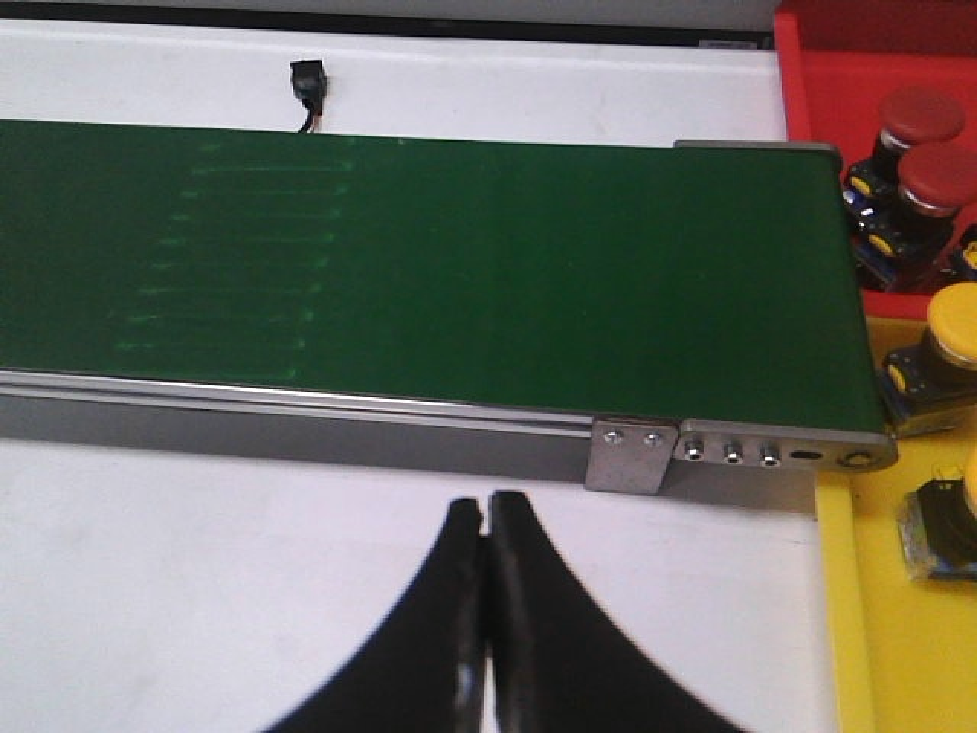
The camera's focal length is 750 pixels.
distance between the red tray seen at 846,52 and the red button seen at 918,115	16 cm
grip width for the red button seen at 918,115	4 cm
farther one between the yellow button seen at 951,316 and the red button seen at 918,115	The red button
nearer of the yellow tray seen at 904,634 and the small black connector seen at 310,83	The yellow tray
